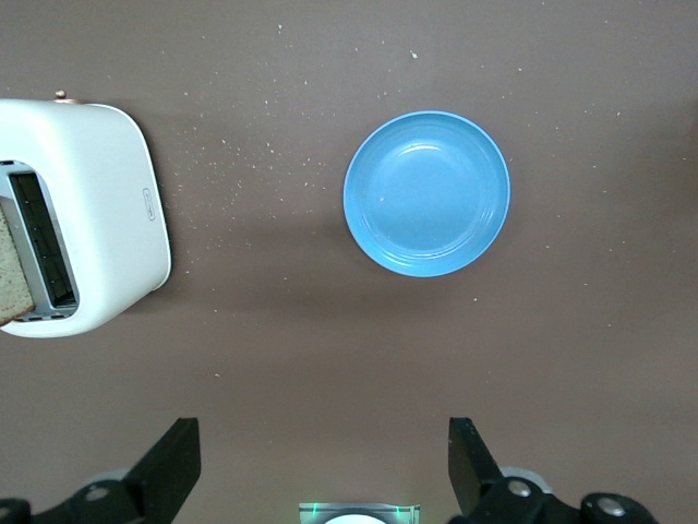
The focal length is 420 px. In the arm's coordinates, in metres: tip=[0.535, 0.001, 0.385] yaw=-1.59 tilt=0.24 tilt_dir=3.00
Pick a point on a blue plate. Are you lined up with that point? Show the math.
Blue plate: pixel (428, 179)
Where the gripper would land: (352, 219)
Gap right in the image ≈ 0.092 m
Gap up in the image ≈ 0.045 m
Image right, in the arm's axes = (cos(yaw), sin(yaw)) = (cos(-1.59), sin(-1.59)) = (-0.019, -1.000)
Image up, in the arm's axes = (-sin(yaw), cos(yaw)) = (1.000, -0.019)
Move = gap right × image right + gap up × image up = 0.092 × (-0.019, -1.000) + 0.045 × (1.000, -0.019) = (0.043, -0.093) m
Goal = tip + move = (0.535, 0.001) + (0.043, -0.093) = (0.578, -0.092) m
Distance to move = √(0.043² + (-0.093)²) = 0.102 m
Lined up (within 0.02 m)? 0.102 ≥ 0.02, so no
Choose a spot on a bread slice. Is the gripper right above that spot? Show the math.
Bread slice: pixel (15, 297)
Where the gripper would land: (352, 219)
Gap right in the image ≈ -0.305 m
Gap up in the image ≈ -0.033 m
Image right, in the arm's axes = (cos(yaw), sin(yaw)) = (cos(-1.59), sin(-1.59)) = (-0.019, -1.000)
Image up, in the arm's axes = (-sin(yaw), cos(yaw)) = (1.000, -0.019)
Move = gap right × image right + gap up × image up = -0.305 × (-0.019, -1.000) + (-0.033) × (1.000, -0.019) = (-0.027, 0.306) m
Goal = tip + move = (0.535, 0.001) + (-0.027, 0.306) = (0.508, 0.307) m
Distance to move = √((-0.027)² + 0.306²) = 0.307 m
Lined up (within 0.02 m)? 0.307 ≥ 0.02, so no
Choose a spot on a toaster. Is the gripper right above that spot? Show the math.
Toaster: pixel (81, 204)
Where the gripper would land: (352, 219)
Gap right in the image ≈ -0.242 m
Gap up in the image ≈ 0.047 m
Image right, in the arm's axes = (cos(yaw), sin(yaw)) = (cos(-1.59), sin(-1.59)) = (-0.019, -1.000)
Image up, in the arm's axes = (-sin(yaw), cos(yaw)) = (1.000, -0.019)
Move = gap right × image right + gap up × image up = -0.242 × (-0.019, -1.000) + 0.047 × (1.000, -0.019) = (0.052, 0.241) m
Goal = tip + move = (0.535, 0.001) + (0.052, 0.241) = (0.587, 0.242) m
Distance to move = √(0.052² + 0.241²) = 0.247 m
Lined up (within 0.02 m)? 0.247 ≥ 0.02, so no
